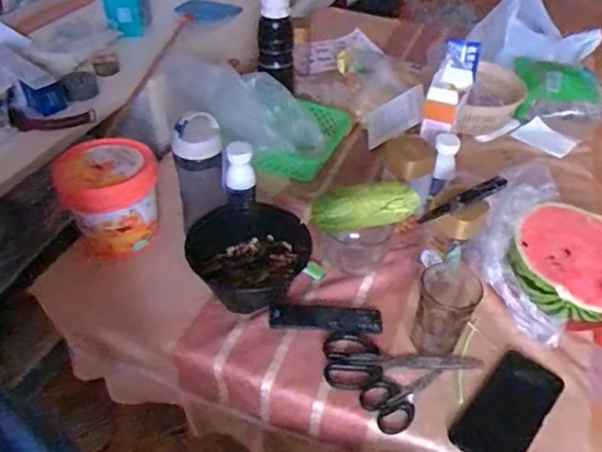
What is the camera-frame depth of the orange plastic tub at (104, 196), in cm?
80.6
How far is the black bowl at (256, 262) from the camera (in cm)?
77.1
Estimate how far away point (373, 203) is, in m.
0.72
